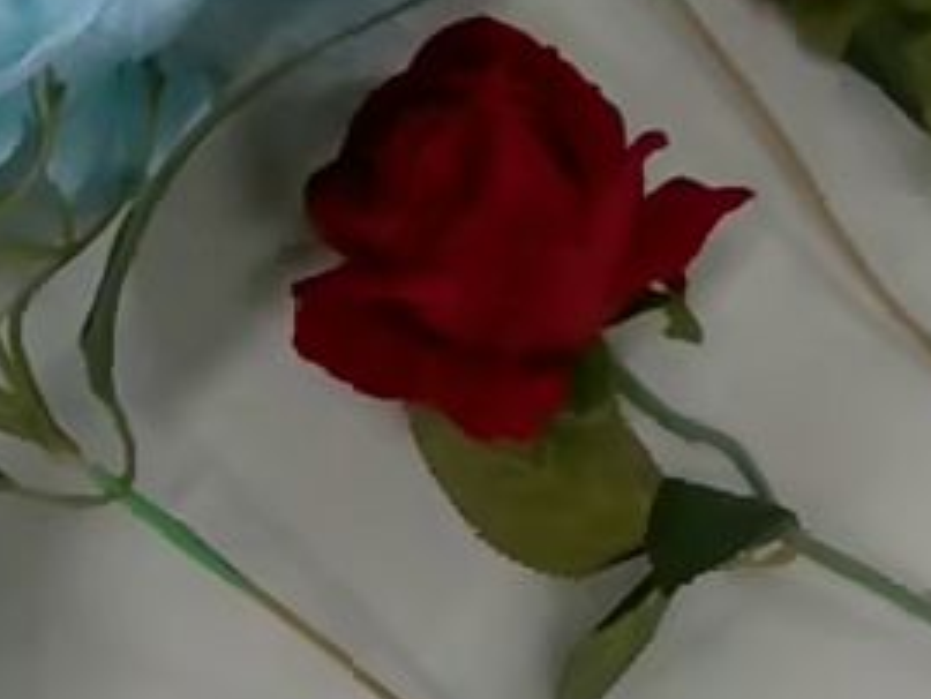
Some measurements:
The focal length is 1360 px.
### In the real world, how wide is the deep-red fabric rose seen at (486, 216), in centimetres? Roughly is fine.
7 centimetres

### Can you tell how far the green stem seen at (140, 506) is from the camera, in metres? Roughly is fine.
0.27 metres

